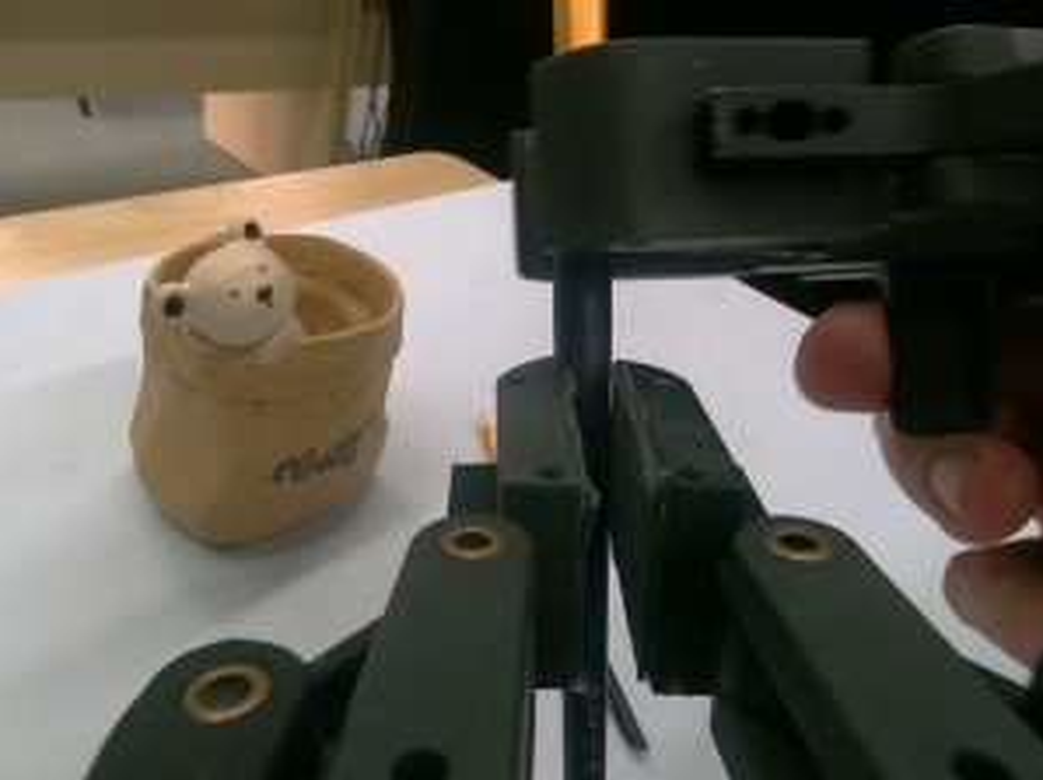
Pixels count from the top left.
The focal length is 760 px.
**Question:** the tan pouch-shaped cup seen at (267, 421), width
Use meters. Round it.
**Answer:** approx. 0.07 meters

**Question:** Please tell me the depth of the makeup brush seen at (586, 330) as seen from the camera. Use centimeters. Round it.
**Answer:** approx. 9 centimeters

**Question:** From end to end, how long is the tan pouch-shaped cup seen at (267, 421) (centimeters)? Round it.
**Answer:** approx. 10 centimeters

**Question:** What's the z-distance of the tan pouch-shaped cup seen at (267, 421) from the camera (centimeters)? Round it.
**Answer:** approx. 22 centimeters

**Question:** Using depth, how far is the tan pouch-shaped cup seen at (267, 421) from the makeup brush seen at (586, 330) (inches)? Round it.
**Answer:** approx. 6 inches

